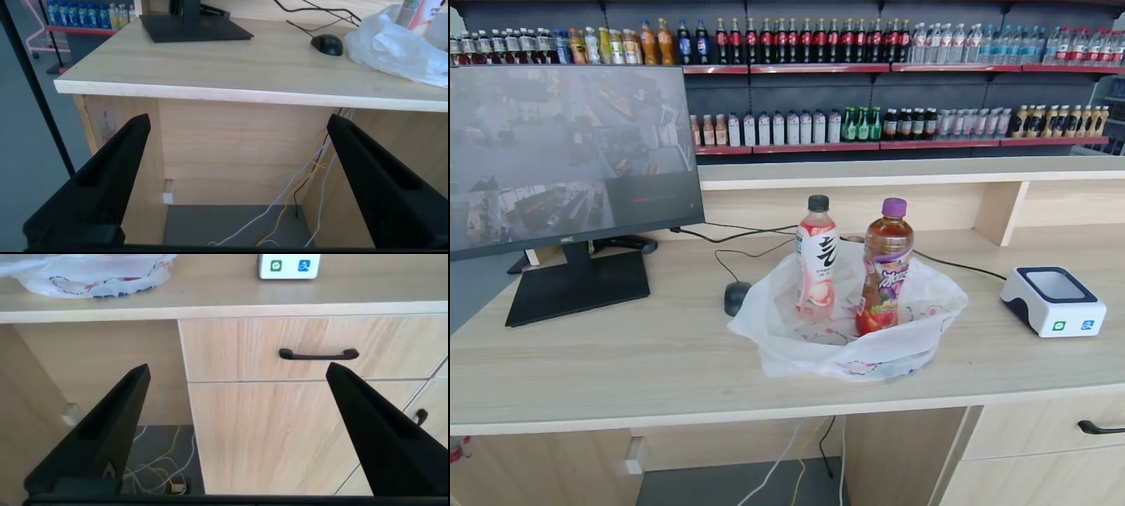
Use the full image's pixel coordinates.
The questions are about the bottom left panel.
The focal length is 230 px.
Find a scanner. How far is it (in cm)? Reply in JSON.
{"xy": [290, 265], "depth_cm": 37.4}
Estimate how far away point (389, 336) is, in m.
0.371
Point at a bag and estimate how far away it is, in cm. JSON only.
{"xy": [92, 274], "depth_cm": 33.6}
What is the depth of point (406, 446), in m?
0.073
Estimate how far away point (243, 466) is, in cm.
66.9
